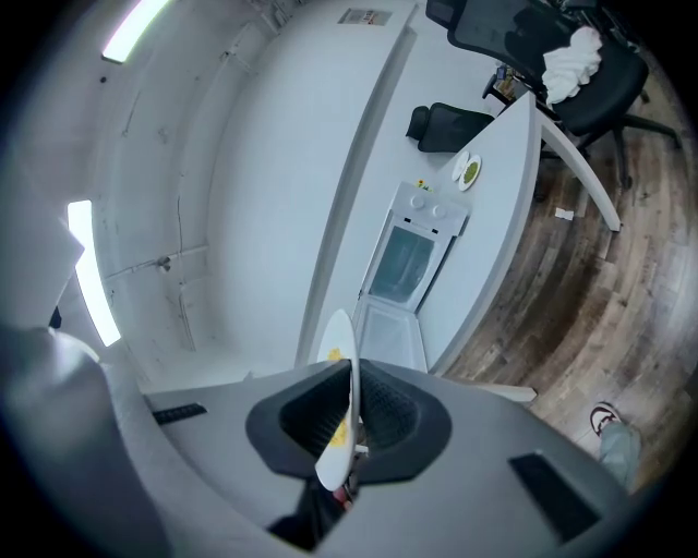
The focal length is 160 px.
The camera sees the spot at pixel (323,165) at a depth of 1.4 m.
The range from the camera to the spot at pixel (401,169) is 1.4 m.
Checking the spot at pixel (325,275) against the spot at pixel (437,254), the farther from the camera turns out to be the spot at pixel (325,275).
